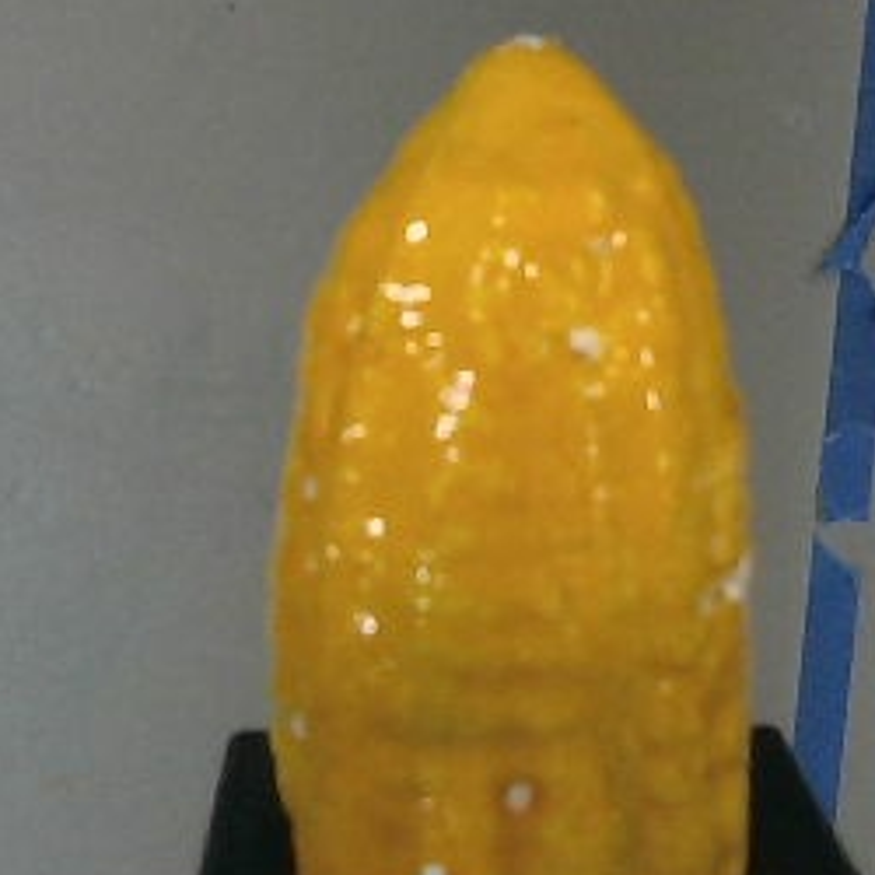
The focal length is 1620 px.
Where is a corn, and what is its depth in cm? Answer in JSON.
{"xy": [516, 523], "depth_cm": 12.5}
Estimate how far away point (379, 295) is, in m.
0.13
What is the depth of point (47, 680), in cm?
32.2
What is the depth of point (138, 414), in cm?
31.4
